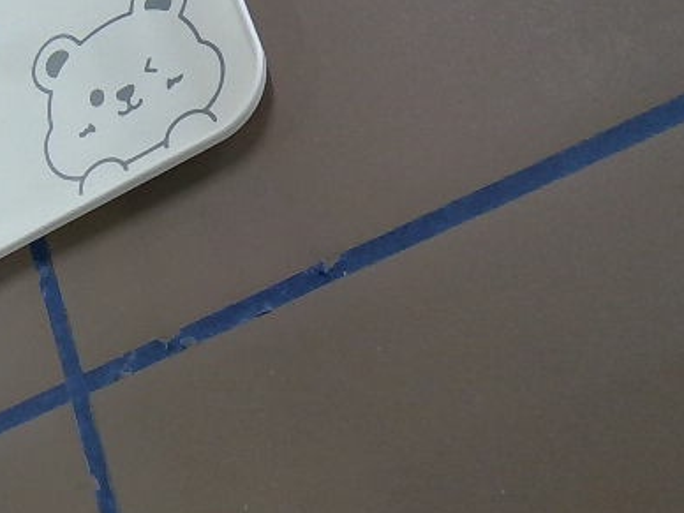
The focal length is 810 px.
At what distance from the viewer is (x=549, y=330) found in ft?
1.031

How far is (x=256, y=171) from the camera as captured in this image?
1.199ft

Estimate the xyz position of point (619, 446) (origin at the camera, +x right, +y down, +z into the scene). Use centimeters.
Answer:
(9.8, 6.8, 29.9)

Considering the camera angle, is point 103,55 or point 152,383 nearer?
point 152,383

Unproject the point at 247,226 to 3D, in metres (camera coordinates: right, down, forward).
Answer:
(-0.042, -0.013, 0.361)

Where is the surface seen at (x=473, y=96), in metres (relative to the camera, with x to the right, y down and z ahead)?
(0.053, -0.066, 0.343)

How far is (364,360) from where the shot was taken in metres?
0.332

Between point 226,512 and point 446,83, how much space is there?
0.201 metres

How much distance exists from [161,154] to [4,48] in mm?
122

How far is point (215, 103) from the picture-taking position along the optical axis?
376mm

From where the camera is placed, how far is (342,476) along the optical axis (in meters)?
0.325

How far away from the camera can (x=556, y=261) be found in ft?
1.047

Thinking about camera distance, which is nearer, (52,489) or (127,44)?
(52,489)

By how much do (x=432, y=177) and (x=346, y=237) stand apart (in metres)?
0.043

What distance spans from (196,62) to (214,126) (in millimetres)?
35

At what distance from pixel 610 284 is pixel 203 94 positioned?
197 millimetres

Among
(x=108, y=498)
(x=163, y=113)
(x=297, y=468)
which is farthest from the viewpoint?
(x=163, y=113)

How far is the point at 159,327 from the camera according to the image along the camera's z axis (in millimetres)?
363

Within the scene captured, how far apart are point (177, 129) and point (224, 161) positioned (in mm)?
30

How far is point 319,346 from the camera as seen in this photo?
339 mm

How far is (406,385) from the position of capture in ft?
1.068

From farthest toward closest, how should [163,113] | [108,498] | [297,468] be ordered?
1. [163,113]
2. [108,498]
3. [297,468]

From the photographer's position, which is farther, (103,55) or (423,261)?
(103,55)
